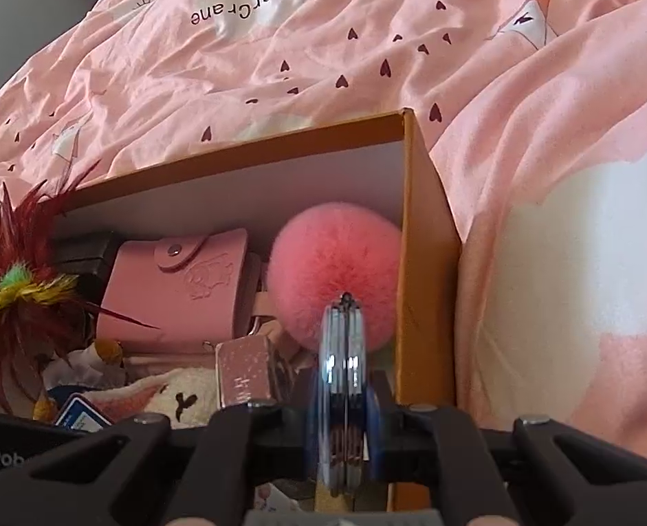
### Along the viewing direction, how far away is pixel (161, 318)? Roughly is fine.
About 30 cm.

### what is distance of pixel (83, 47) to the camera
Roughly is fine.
Approximately 73 cm.

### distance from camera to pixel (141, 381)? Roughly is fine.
Roughly 28 cm from the viewpoint.

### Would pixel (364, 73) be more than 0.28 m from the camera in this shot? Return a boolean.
True

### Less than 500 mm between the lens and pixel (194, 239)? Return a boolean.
True

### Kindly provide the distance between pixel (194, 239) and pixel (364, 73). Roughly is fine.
Somewhere around 19 cm.

